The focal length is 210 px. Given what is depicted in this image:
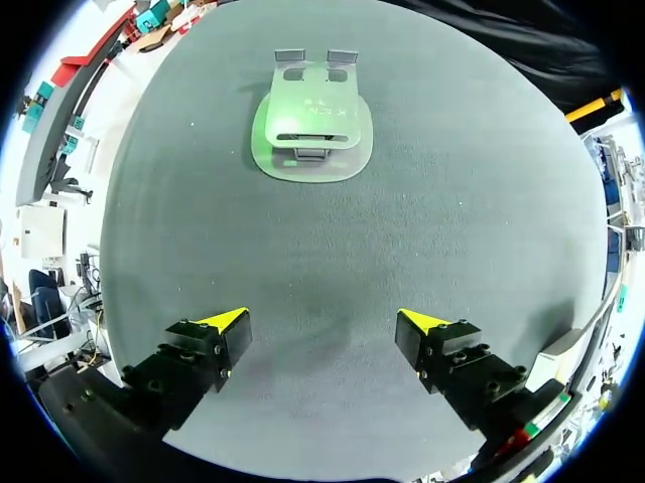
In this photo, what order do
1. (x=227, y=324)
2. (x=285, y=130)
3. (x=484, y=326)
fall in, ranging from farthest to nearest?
(x=484, y=326), (x=285, y=130), (x=227, y=324)

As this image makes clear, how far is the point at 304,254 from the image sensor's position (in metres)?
0.131

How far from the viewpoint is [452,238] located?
0.136 metres

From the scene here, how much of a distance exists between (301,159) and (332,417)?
0.199 metres

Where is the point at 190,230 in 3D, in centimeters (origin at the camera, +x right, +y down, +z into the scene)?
(-9.3, -0.4, 12.7)

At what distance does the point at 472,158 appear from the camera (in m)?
0.139

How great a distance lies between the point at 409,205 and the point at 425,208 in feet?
0.043

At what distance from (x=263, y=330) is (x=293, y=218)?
0.077 metres

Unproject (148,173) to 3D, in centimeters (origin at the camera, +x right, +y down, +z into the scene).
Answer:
(-14.5, -5.2, 12.6)

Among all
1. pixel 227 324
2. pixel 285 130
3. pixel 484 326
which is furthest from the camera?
pixel 484 326

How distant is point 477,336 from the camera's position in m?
0.056

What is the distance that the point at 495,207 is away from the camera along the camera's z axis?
0.139 m

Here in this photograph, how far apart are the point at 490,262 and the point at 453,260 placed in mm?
44

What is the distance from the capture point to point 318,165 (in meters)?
0.132

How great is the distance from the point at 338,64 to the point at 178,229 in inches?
6.48

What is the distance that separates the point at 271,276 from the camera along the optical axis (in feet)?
0.425

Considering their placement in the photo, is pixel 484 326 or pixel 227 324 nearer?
pixel 227 324

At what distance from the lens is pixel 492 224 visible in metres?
0.138

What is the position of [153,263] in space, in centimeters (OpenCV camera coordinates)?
(-13.2, 2.1, 12.5)

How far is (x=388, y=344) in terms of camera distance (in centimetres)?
13.2

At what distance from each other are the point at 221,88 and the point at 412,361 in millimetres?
224

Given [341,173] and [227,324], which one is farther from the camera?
[341,173]

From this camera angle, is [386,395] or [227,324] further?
[386,395]
